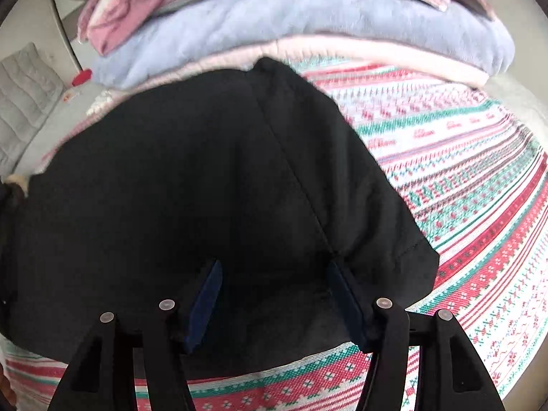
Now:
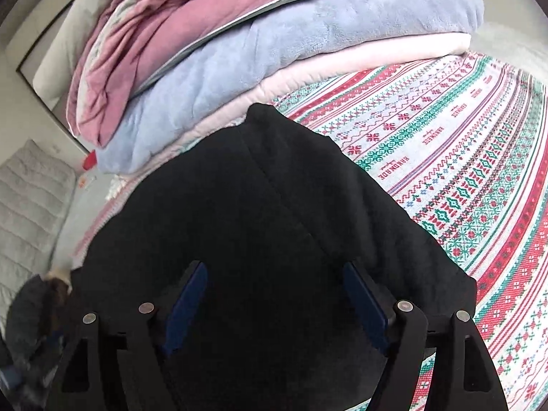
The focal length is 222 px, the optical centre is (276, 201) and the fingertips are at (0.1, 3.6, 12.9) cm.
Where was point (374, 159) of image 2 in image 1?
[363, 131]
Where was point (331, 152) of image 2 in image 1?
[331, 112]
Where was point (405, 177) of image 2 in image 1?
[388, 156]
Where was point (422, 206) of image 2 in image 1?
[398, 184]
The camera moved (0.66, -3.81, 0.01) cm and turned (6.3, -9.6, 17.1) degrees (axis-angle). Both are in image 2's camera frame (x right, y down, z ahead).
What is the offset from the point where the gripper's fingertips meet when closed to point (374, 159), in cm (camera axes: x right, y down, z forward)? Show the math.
In image 1: (363, 131)
Lens distortion: too large to triangulate
Depth by eye ≈ 21.3 cm
Right of the camera ≈ 10.2 cm
Down from the camera ≈ -4.4 cm
Offset = (right, down, depth) - fingertips = (10.2, -4.4, 21.3) - (0.1, 3.6, 12.9) = (10.1, -8.0, 8.4) cm
Would the fingertips close on that exact spot? no
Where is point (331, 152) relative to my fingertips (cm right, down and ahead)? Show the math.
In image 1: (331, 112)
Lens distortion: too large to triangulate
Depth by eye ≈ 20.2 cm
Right of the camera ≈ 5.2 cm
Down from the camera ≈ -4.7 cm
Offset = (right, down, depth) - fingertips = (5.2, -4.7, 20.2) - (0.1, 3.6, 12.9) = (5.1, -8.3, 7.3) cm
Would the fingertips close on that exact spot? no
